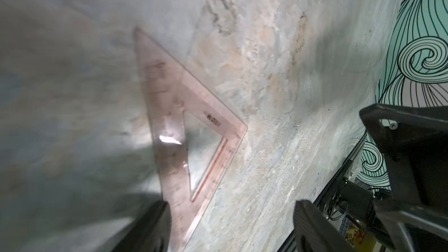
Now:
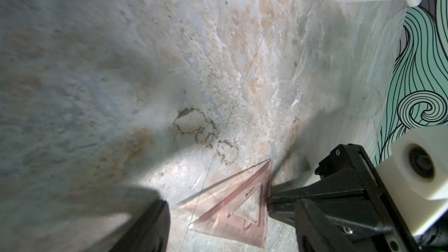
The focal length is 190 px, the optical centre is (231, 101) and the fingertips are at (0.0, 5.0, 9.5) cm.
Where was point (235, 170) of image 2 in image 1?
[232, 47]
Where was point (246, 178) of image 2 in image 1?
[247, 68]
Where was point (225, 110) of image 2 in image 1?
out of view
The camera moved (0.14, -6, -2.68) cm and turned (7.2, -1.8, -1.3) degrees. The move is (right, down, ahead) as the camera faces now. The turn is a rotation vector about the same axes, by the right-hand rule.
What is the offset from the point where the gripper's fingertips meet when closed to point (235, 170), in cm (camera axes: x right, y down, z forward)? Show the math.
Same point in image 1: (232, 47)
Lens distortion: small, but non-square pixels can throw off triangulation
Depth ≈ 13.4 cm
Right of the camera ≈ 0.3 cm
Down from the camera ≈ 4.5 cm
From the fingertips = (right, down, depth) - fingertips = (0.3, 4.5, 13.4) - (0.0, 5.0, 9.5) = (0.3, -0.5, 3.9) cm
Between the fingers? no
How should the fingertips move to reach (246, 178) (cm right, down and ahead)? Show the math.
Same point in image 1: (247, 68)
Lens distortion: small, but non-square pixels can throw off triangulation
Depth ≈ 14.5 cm
Right of the camera ≈ 1.1 cm
Down from the camera ≈ 5.4 cm
From the fingertips = (right, down, depth) - fingertips = (1.1, 5.4, 14.5) - (0.0, 5.0, 9.5) = (1.1, 0.4, 5.0) cm
Between the fingers? no
